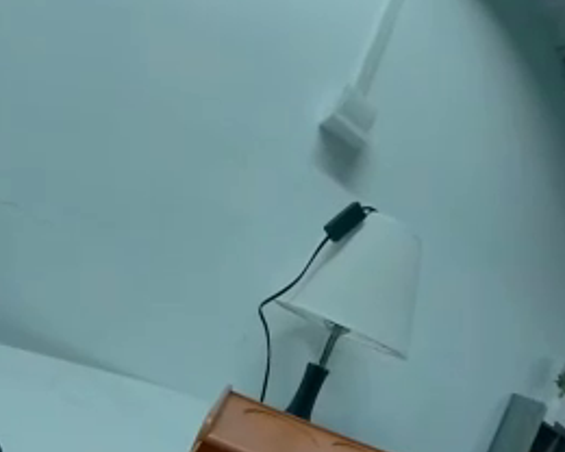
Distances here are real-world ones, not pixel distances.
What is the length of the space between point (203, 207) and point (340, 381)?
0.43m

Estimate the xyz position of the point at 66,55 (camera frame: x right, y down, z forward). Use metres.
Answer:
(-0.320, -0.287, 0.461)

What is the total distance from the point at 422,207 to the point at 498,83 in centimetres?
59.5

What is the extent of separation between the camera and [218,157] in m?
0.55

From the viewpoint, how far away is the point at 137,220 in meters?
0.48

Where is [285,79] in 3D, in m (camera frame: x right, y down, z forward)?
(0.008, -0.270, 0.621)

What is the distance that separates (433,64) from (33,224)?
925 mm

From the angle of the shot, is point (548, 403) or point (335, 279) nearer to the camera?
point (335, 279)

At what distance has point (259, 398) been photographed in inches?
20.79

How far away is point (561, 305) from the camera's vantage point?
112.6 centimetres

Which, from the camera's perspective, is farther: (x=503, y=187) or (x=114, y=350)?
(x=503, y=187)

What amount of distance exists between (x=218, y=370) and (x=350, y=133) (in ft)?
1.60

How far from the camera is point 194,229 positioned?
51.7 cm

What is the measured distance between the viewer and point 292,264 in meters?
0.58

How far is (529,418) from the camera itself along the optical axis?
0.83 meters

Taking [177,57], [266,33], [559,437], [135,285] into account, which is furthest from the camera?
[559,437]

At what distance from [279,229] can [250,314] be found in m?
0.15

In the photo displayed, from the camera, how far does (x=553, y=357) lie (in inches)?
43.14

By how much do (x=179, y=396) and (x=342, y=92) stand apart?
604mm

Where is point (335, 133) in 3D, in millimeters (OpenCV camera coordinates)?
(99, -176, 643)

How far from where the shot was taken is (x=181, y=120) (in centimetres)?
52.9

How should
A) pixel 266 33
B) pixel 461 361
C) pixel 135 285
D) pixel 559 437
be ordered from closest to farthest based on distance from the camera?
pixel 135 285, pixel 266 33, pixel 461 361, pixel 559 437
